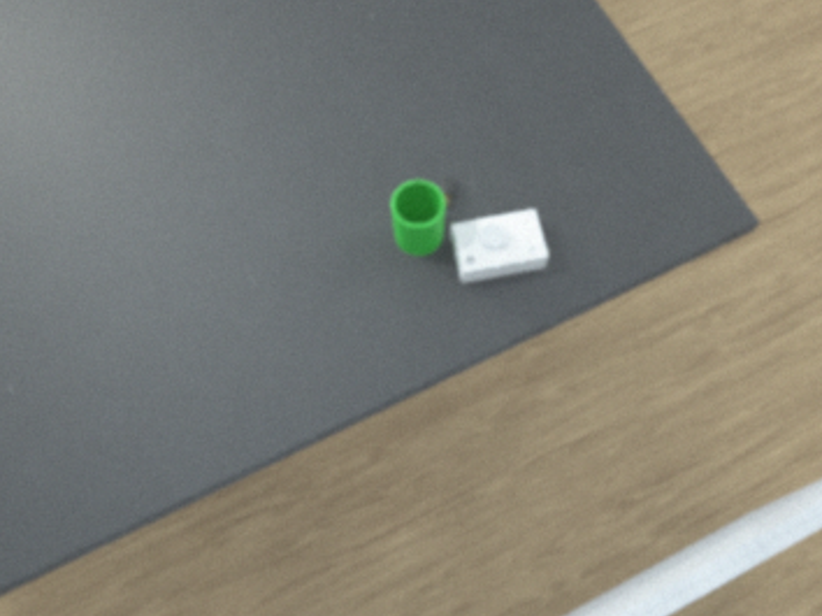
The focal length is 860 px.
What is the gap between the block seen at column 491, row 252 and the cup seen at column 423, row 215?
1.0cm
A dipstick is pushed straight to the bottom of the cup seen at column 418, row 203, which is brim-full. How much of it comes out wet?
8.0cm
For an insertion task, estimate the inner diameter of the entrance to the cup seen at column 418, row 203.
5.9cm
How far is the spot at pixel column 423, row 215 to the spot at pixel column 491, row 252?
11.3cm
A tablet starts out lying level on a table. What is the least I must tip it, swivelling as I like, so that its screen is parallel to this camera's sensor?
22 degrees
